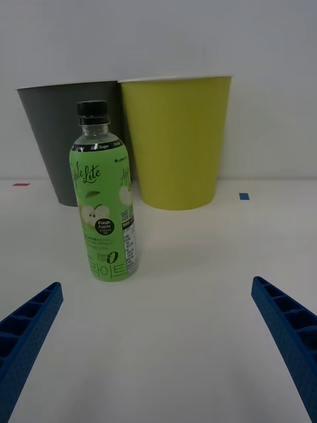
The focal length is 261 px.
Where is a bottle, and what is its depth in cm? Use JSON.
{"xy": [104, 198], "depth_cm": 27.1}
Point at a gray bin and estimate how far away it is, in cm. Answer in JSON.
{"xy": [57, 133], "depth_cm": 45.7}
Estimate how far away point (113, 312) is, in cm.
27.9
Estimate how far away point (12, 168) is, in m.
0.723
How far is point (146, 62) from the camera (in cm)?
55.6
